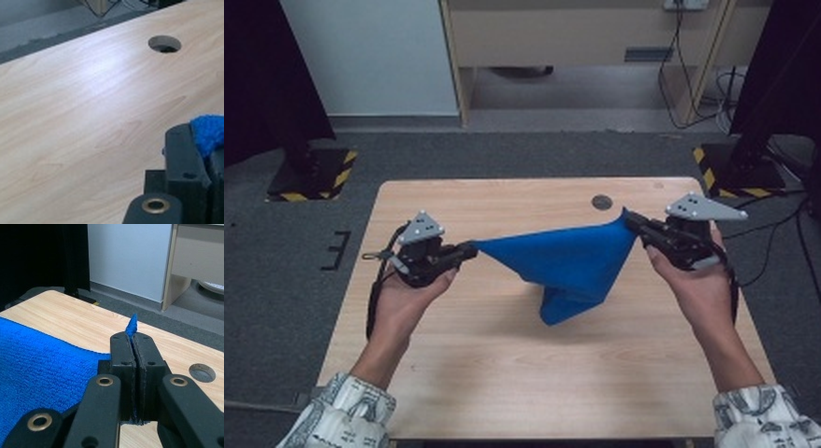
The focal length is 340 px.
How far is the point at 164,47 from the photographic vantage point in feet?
1.611

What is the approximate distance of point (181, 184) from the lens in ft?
0.244

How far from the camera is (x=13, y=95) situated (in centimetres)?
41.0

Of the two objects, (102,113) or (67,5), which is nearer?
(102,113)

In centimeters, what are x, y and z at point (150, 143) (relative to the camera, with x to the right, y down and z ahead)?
(4.1, 3.3, 35.1)

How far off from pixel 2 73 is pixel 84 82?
102 millimetres

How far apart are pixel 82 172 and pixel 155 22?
31.3 centimetres

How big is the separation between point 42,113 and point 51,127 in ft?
0.080

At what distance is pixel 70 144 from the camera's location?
13.84 inches

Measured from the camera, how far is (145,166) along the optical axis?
1.077 feet

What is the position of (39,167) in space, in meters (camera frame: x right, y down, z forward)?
(-0.068, 0.054, 0.330)

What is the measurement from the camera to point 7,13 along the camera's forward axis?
1759 mm

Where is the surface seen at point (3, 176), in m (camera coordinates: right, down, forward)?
(-0.098, 0.061, 0.323)

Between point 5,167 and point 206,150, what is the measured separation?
27.3 cm

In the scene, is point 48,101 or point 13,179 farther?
point 48,101

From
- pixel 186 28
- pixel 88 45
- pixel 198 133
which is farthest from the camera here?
pixel 186 28

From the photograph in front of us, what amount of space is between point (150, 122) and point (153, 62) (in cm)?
11.8

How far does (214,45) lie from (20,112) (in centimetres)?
29.2

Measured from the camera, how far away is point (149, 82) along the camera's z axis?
42.7 cm

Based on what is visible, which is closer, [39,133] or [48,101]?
[39,133]

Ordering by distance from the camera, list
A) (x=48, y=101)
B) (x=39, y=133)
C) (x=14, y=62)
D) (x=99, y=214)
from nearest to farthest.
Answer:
(x=99, y=214) → (x=39, y=133) → (x=48, y=101) → (x=14, y=62)

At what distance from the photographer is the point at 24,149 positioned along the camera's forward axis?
34.8 cm

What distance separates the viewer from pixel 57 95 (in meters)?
0.410
